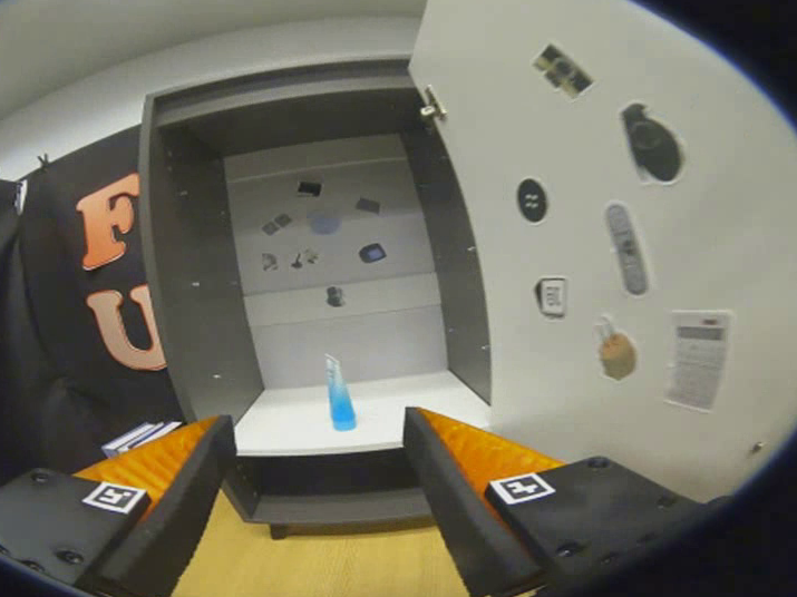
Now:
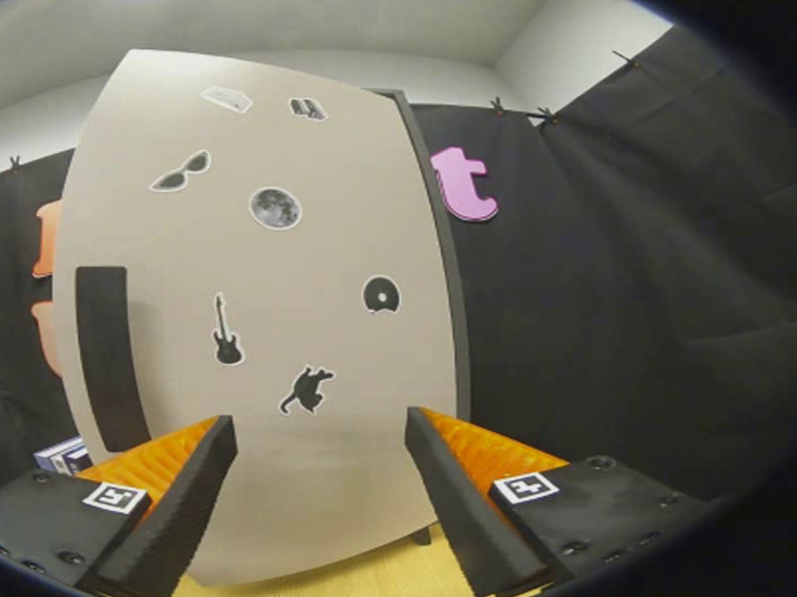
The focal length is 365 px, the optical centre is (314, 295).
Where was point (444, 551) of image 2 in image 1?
hidden
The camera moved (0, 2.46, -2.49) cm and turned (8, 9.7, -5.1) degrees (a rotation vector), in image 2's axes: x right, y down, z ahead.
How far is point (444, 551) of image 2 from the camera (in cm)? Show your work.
In image 1: hidden, so can't triangulate
Depth ≈ 41.9 cm
